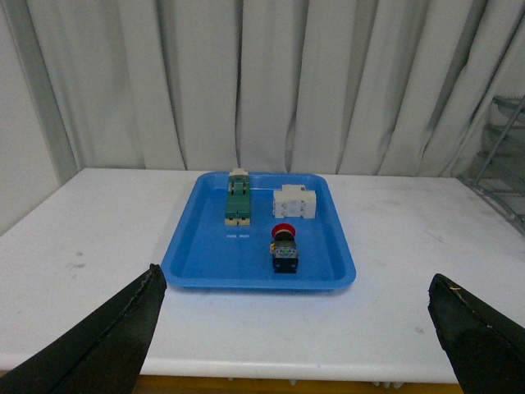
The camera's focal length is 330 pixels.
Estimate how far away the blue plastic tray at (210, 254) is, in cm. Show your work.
Actual size ≈ 26.1 cm
Edge pixels: (176, 229), (343, 233)
Size in the image = √((343 - 176)² + (233 - 229)²) = 167 px
Depth = focal length × actual size / size in the image = 330 × 26.1 / 167 = 51.6 cm
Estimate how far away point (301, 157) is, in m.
0.724
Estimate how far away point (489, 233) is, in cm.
58.0
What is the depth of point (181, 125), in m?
0.695
